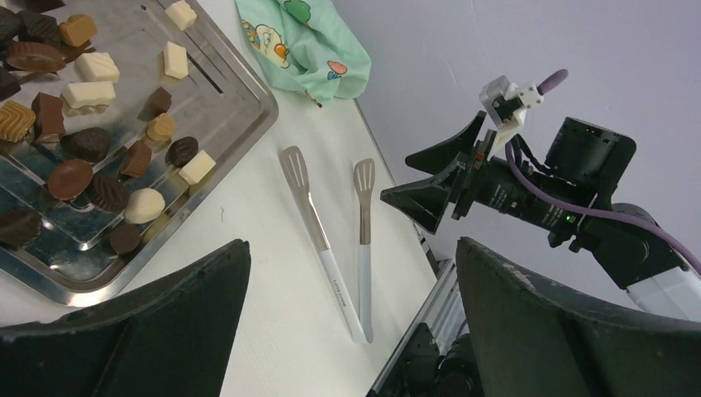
The cream cube @ (x=174, y=51) would fall on which page of a book spread, right or left, if the image is printed mirrored? Format: JSON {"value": "right"}
Suppose a toy car drives from the steel tray @ (x=66, y=265) straight to the photo's left side. Does it have to cross the middle of the photo? Format: JSON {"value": "no"}
To move the steel tray @ (x=66, y=265) away from the middle of the image, do I slide it left or right? Format: JSON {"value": "left"}
